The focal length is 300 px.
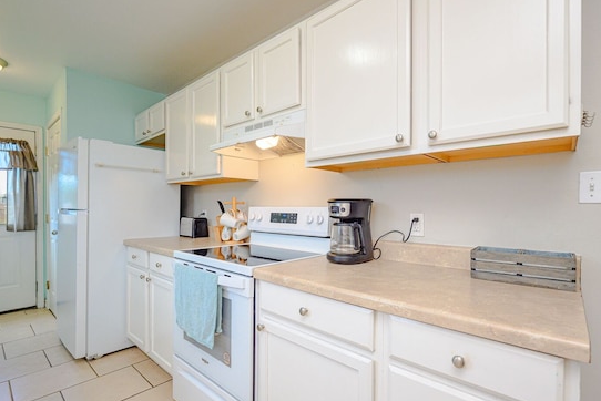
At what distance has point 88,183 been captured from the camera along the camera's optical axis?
7.33 ft

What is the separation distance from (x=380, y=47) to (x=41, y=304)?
4.38 metres

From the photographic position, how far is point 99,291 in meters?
2.26

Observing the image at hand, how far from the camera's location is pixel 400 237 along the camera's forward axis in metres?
1.57

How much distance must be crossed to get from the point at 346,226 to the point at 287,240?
56cm

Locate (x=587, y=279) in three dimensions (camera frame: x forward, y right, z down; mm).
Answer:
(1094, 1056, 294)

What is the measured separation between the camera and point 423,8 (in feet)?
3.95

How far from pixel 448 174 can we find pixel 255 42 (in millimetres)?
1743

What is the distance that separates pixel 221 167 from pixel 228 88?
1.76 feet

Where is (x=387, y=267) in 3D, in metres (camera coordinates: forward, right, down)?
(1.37, 0.40, 0.31)

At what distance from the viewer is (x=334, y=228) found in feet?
4.98

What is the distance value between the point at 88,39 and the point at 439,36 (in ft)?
8.12

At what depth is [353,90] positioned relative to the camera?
4.55 feet

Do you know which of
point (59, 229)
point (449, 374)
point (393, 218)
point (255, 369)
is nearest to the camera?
point (449, 374)

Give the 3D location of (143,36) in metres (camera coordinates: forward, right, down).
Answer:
(2.25, -1.14, -1.19)

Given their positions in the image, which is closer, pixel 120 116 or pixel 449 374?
pixel 449 374

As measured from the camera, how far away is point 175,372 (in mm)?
1723

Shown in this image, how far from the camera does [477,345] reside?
74 centimetres

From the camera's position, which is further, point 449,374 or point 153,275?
point 153,275

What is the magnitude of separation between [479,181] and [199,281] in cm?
142

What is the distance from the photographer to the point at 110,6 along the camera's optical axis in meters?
1.94

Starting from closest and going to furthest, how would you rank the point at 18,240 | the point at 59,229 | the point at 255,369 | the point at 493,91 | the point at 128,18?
the point at 493,91
the point at 255,369
the point at 128,18
the point at 59,229
the point at 18,240

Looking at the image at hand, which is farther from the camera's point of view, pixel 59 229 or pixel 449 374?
pixel 59 229
